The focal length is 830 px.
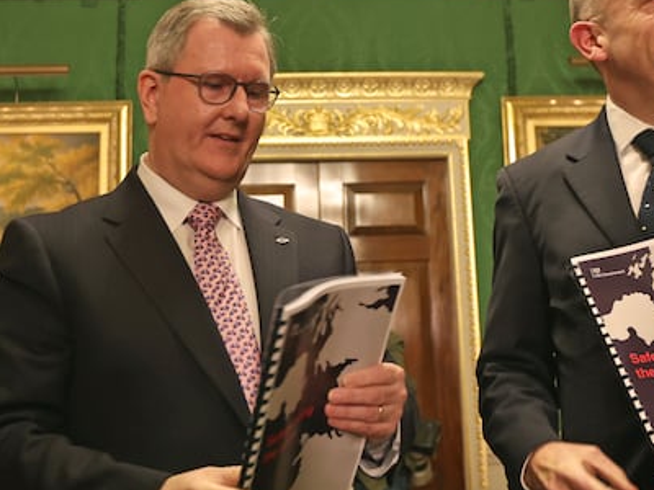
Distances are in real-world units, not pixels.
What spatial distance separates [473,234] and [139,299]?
4218mm

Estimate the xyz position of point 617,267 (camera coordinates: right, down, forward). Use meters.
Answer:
(0.44, 0.03, 1.22)

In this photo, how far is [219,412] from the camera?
146cm

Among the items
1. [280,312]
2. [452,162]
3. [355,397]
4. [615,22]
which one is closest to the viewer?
[280,312]

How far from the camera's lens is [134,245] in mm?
1574

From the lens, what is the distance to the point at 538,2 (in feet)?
19.2

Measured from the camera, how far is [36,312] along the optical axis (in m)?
1.48

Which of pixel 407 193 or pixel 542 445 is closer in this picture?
pixel 542 445

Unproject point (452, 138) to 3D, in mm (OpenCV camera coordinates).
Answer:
(856, -729, 5633)

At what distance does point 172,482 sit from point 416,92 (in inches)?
187

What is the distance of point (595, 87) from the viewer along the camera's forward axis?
5.76 meters

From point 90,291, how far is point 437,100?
446 centimetres

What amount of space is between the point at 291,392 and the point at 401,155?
4615 mm

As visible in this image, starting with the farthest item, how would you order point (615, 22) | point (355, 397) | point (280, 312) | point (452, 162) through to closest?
point (452, 162)
point (615, 22)
point (355, 397)
point (280, 312)

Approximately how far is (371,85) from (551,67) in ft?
4.18

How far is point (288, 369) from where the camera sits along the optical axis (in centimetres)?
112

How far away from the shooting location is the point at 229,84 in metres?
1.66

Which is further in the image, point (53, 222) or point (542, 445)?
point (53, 222)

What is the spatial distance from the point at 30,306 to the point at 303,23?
474 centimetres

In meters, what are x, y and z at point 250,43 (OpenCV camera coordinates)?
(-0.15, -0.40, 1.69)

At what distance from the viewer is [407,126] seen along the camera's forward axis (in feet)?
18.6

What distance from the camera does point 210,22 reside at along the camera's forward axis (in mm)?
1675

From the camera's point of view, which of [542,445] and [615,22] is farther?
[615,22]
